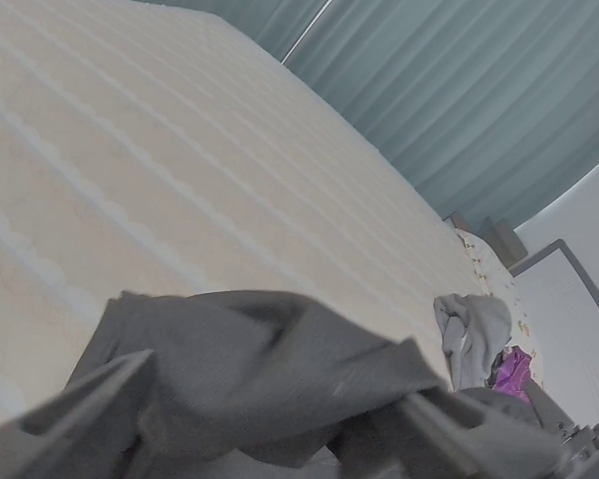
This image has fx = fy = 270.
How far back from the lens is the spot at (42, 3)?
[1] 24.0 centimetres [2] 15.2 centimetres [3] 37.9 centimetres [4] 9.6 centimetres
[1]
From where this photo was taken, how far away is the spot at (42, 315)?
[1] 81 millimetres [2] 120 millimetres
[2]
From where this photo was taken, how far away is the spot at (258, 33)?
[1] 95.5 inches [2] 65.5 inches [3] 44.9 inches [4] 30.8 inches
[3]
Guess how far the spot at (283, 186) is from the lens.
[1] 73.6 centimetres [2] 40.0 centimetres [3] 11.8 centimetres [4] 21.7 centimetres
[2]
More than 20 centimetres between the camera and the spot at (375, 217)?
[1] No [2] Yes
[2]
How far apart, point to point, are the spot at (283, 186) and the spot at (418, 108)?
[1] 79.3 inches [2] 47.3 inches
[2]
